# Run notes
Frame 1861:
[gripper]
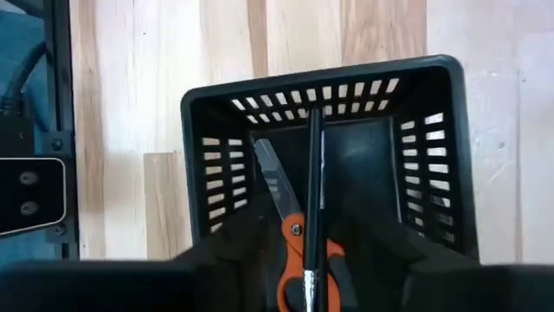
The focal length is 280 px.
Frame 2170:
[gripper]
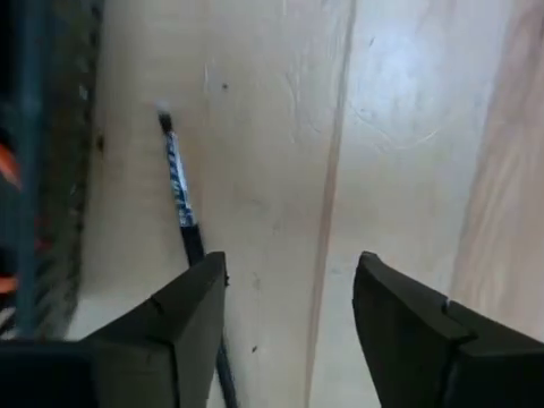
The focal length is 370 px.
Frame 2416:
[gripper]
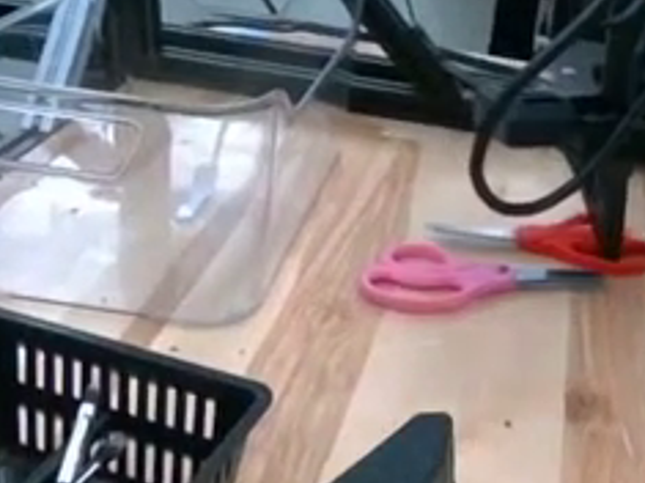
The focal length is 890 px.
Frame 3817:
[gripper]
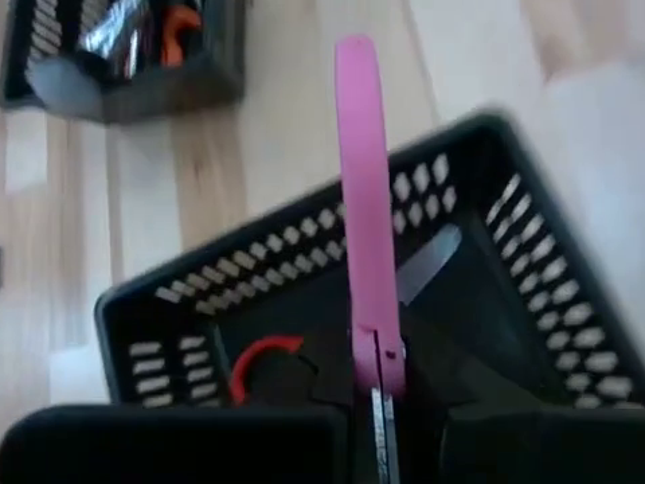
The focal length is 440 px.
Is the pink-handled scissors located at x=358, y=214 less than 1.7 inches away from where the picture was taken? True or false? False.
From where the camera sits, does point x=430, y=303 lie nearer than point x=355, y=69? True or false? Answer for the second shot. True.
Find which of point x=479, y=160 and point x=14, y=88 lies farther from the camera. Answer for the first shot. Point x=14, y=88.
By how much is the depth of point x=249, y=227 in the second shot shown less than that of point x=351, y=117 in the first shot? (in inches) 1.1 inches.
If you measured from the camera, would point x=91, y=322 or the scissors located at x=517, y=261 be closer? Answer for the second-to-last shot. Point x=91, y=322.
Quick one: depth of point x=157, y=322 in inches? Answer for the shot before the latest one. 16.0 inches.
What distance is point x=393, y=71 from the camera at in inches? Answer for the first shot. 4.1 inches.
